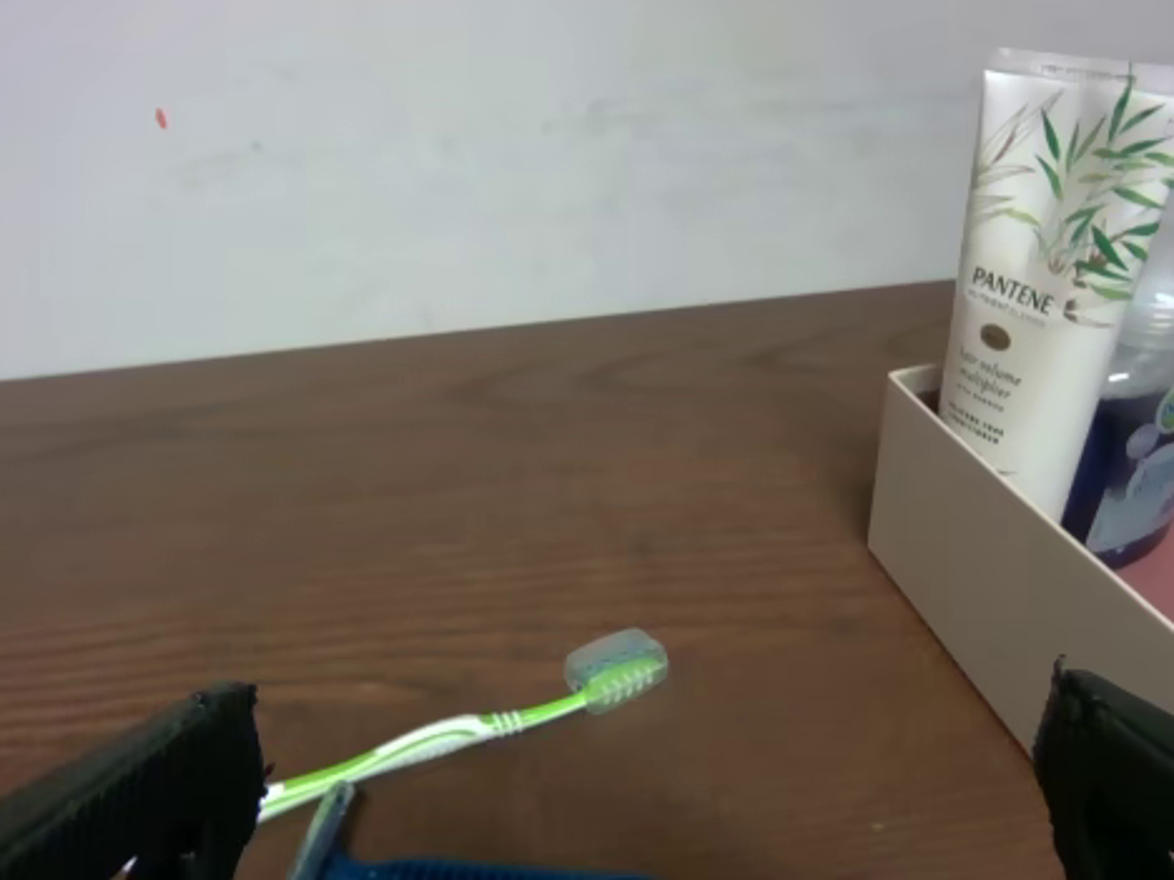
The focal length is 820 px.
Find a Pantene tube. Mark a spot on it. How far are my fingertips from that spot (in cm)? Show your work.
Where the fingertips would meet: pixel (627, 719), depth: about 9.5 cm
Pantene tube: pixel (1087, 119), depth: about 23.8 cm
Forward = object depth - fingertip depth = 23.8 - 9.5 = 14.3 cm
Right of the fingertips: about 13.4 cm
Down from the fingertips: about -12.6 cm
Total distance = sqrt(forward^2 + right^2 + down^2) = sqrt(14.3^2 + 13.4^2 + (-12.6)^2) = 23.3 cm
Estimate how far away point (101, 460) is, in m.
0.485
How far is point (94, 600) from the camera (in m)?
0.377
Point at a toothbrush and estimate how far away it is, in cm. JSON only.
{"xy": [618, 665], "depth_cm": 31.7}
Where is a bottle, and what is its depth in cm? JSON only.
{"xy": [1165, 377], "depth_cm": 30.0}
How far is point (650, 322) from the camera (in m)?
0.617
